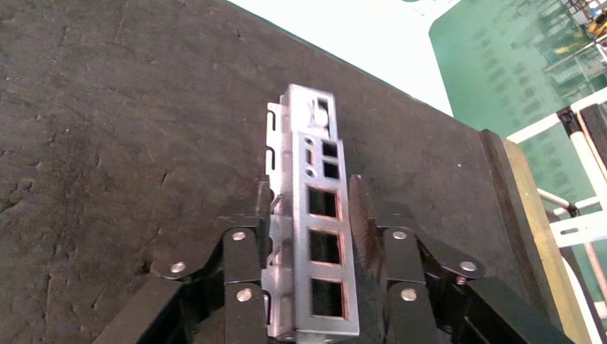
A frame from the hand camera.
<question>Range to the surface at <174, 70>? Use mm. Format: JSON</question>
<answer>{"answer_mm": 188}</answer>
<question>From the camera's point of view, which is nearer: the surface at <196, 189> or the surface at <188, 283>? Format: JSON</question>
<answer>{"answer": "surface at <188, 283>"}</answer>
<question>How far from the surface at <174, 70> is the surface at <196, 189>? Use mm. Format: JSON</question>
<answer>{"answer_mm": 63}</answer>
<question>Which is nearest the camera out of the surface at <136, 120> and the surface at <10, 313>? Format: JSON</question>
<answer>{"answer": "surface at <10, 313>"}</answer>
